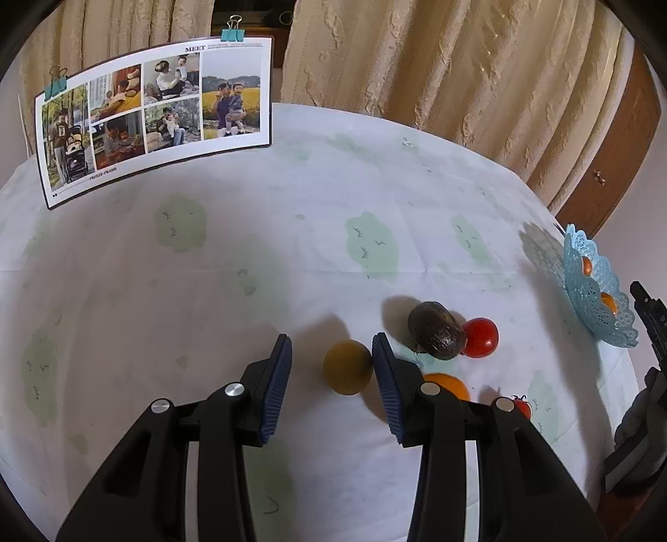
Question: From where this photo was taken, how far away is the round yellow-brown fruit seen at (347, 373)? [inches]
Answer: 4.5

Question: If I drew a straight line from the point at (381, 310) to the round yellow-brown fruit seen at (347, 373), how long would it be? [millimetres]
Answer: 60

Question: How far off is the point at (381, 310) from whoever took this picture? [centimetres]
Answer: 16.3

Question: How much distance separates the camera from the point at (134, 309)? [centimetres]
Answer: 12.2

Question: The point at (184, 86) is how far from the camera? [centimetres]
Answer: 17.8

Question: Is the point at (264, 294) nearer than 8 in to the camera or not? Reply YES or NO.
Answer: YES

